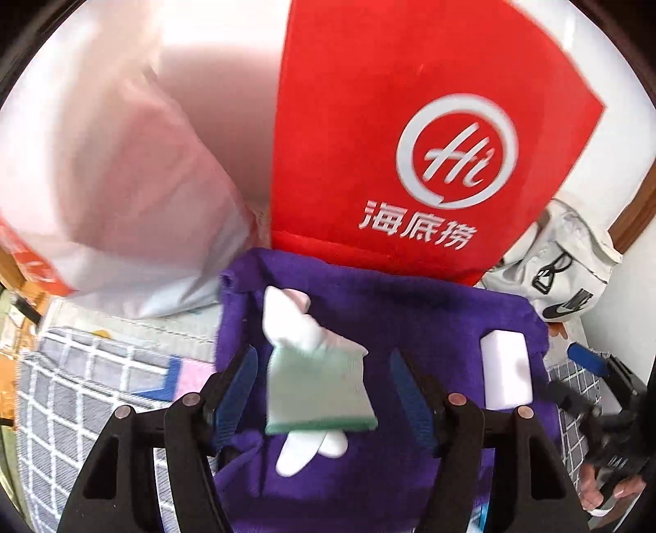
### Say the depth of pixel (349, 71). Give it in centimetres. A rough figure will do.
Looks like 9 cm.

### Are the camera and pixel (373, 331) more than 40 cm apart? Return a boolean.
False

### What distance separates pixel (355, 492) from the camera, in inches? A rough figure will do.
Around 6 in.

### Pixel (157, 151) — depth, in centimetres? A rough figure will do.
The depth is 9 cm.

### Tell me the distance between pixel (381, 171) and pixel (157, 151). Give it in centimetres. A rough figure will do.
About 13 cm apart.

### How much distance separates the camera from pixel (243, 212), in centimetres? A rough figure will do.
Estimated at 19 cm.

